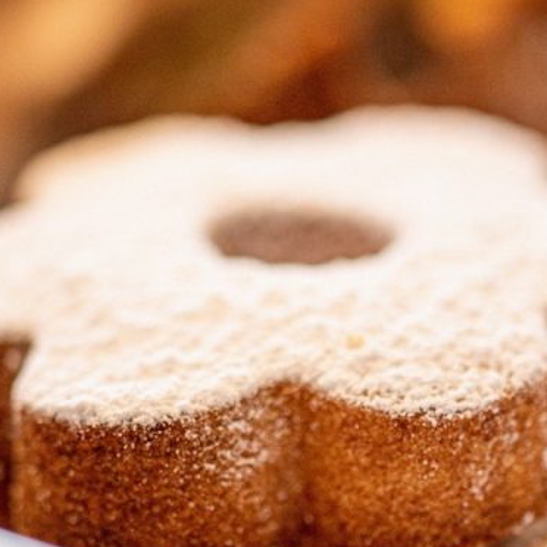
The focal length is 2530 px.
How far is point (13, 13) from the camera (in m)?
0.20
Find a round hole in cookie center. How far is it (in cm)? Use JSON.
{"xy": [296, 237], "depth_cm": 17.1}
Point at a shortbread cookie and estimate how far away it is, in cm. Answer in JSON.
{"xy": [290, 338], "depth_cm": 15.4}
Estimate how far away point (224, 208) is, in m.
0.17
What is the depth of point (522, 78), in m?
0.21
